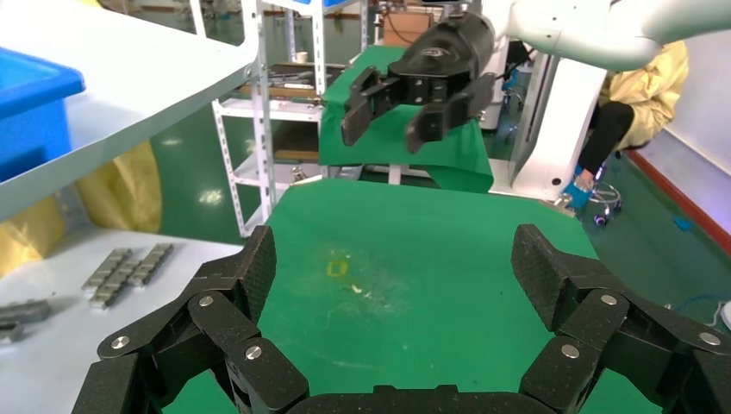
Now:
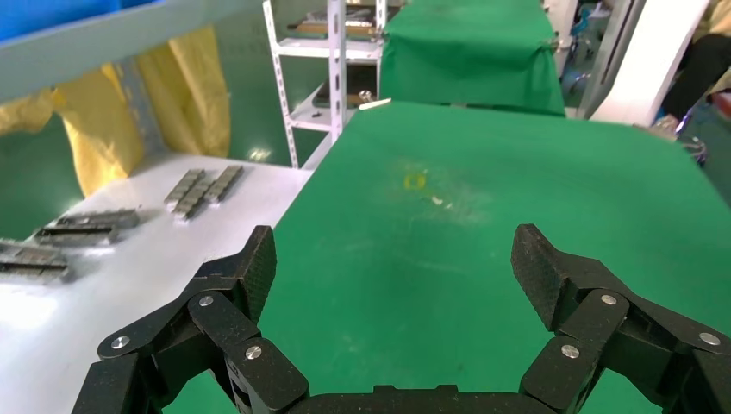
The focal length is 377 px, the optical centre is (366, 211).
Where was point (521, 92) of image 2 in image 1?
[453, 155]
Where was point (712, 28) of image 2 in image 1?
[612, 96]
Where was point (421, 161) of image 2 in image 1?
[345, 245]
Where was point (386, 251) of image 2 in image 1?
[303, 349]
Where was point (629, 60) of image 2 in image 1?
[548, 122]
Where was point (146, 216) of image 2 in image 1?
[60, 305]
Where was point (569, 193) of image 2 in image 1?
[479, 275]
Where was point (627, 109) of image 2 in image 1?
[549, 165]
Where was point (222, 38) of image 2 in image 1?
hidden
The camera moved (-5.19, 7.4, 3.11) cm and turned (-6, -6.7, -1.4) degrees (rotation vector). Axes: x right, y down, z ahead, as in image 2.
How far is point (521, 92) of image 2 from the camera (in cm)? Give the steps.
Match in image 1: (453, 155)
Lens distortion: small
Corrected for the turn = (453, 155) rotated by (6, 6.7, 1.4) degrees = (505, 114)
Disparity in y = 114 - 92 = 22 px
Pixels from centre = 114 - 211 = -97 px
Depth = (focal length * move down - pixels from centre * move ahead) / disparity = (377 * 7.4 - (-97) * 3.11) / 22 = (2789.8 - (-301.67)) / 22 = 3091.47 / 22 = 140.5 cm
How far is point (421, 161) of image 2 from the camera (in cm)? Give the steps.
Match in image 1: (345, 245)
Lens distortion: small
Corrected for the turn = (345, 245) rotated by (6, 6.7, 1.4) degrees = (389, 205)
Disparity in y = 205 - 161 = 44 px
Pixels from centre = 205 - 211 = -6 px
Depth = (focal length * move down - pixels from centre * move ahead) / disparity = (377 * 7.4 - (-6) * 3.11) / 44 = (2789.8 - (-18.66)) / 44 = 2808.46 / 44 = 63.8 cm
